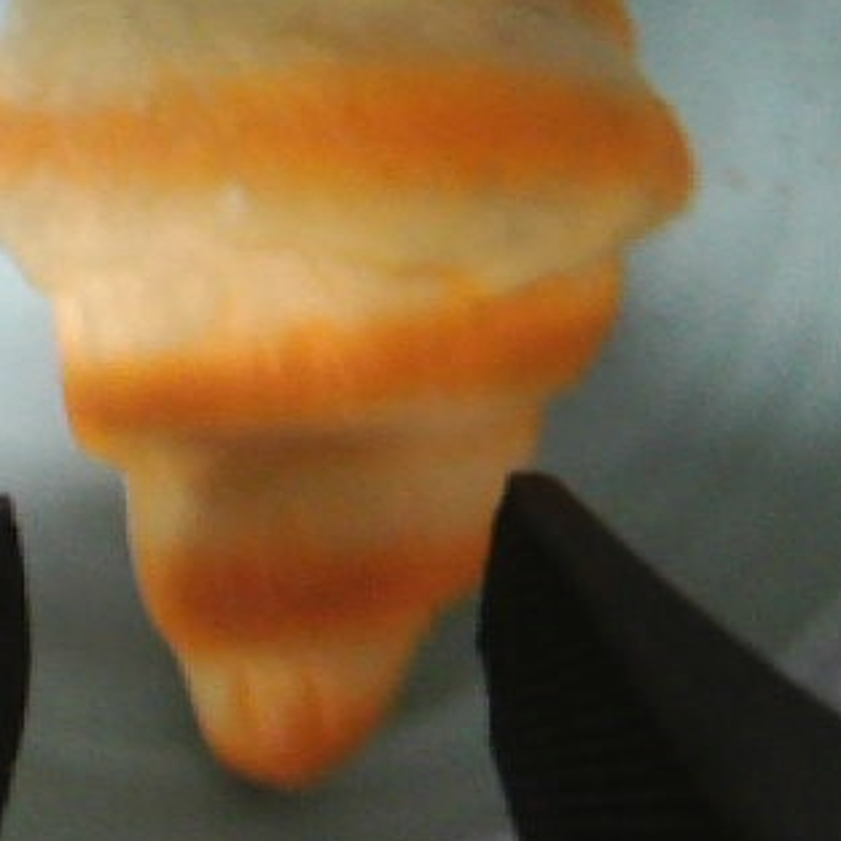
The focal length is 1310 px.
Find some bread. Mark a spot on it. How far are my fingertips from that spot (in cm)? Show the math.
Where the fingertips would meet: pixel (276, 584), depth ≈ 11.7 cm
Bread: pixel (323, 175), depth ≈ 12.7 cm
Ahead = object depth − fingertip depth = 12.7 − 11.7 = 1.0 cm
Right of the fingertips ≈ 0.5 cm
Down from the fingertips ≈ -3.7 cm
Total distance = √(ahead² + right² + down²) = √(1.0² + 0.5² + (-3.7)²) = 3.9 cm
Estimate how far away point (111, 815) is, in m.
0.143
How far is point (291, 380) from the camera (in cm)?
13.0
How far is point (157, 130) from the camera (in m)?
0.129
